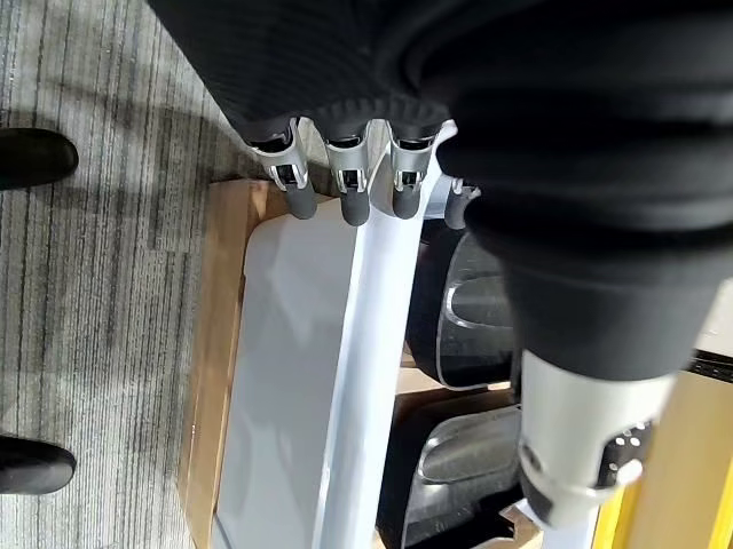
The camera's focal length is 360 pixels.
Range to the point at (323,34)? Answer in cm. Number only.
6.2

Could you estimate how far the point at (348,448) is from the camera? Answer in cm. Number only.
19.1

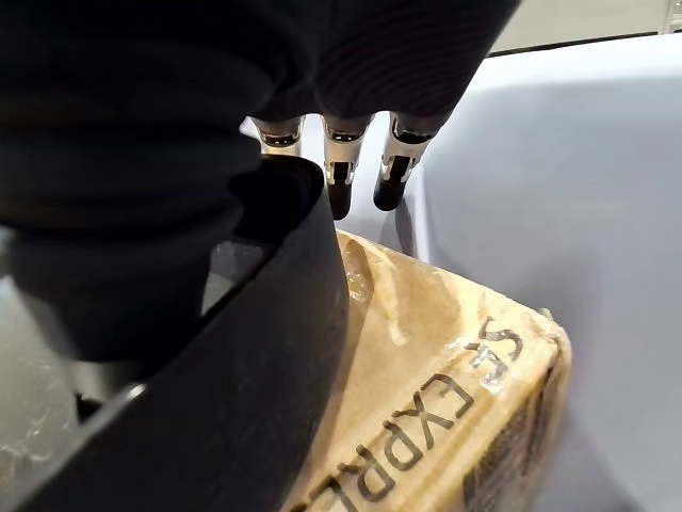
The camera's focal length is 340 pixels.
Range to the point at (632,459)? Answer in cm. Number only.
12.7

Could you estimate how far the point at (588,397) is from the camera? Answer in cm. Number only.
13.7

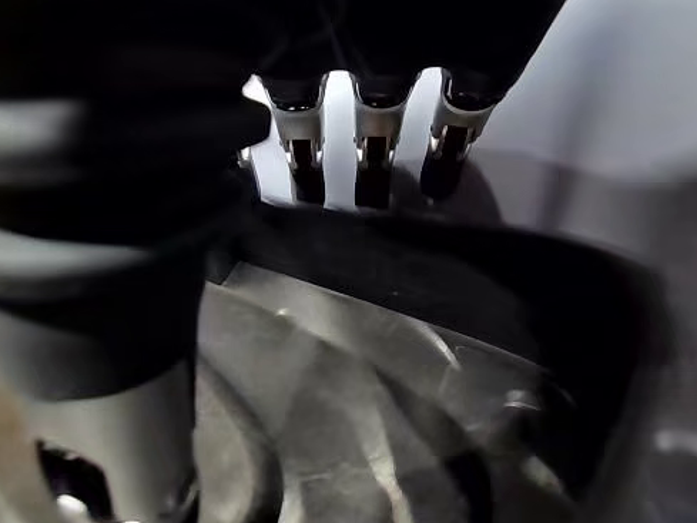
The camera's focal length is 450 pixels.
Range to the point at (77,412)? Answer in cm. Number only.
6.7

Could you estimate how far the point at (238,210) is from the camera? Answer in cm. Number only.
6.7

